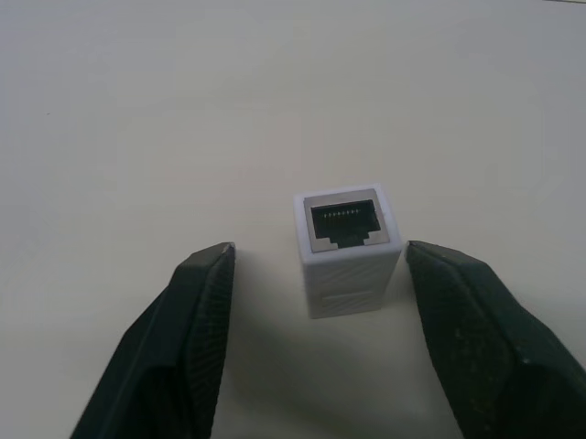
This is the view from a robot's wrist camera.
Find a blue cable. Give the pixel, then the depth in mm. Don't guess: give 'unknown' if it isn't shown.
unknown
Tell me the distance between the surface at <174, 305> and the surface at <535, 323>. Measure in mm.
64 mm.
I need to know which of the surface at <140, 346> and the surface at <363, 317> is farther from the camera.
The surface at <363, 317>.
